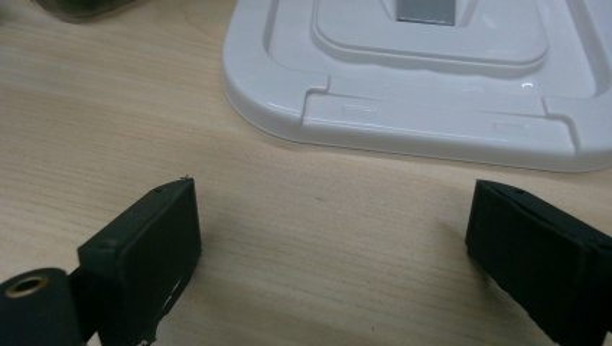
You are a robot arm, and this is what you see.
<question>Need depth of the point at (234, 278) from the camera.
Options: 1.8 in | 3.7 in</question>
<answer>3.7 in</answer>
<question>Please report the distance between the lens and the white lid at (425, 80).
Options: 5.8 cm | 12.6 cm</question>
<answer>12.6 cm</answer>
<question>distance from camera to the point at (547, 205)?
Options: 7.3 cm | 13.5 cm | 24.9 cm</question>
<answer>7.3 cm</answer>
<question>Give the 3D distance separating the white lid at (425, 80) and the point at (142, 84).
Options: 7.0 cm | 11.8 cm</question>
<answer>11.8 cm</answer>
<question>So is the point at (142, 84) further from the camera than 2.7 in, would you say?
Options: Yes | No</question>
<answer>Yes</answer>
